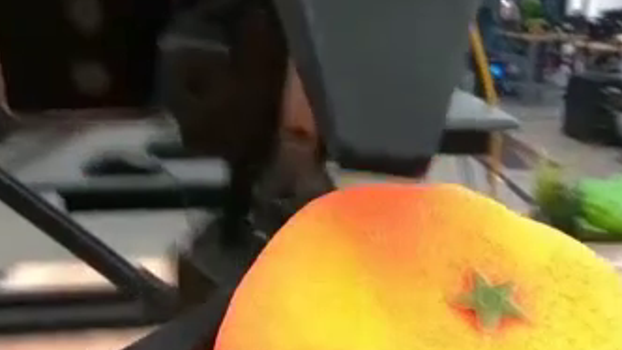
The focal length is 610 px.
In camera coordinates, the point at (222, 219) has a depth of 17.8 centimeters.
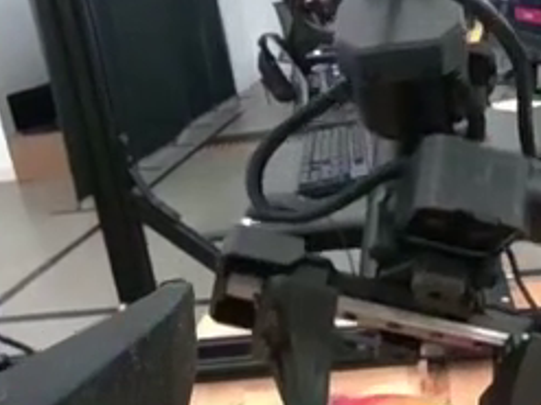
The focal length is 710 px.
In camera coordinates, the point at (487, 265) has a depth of 31.1 centimeters.
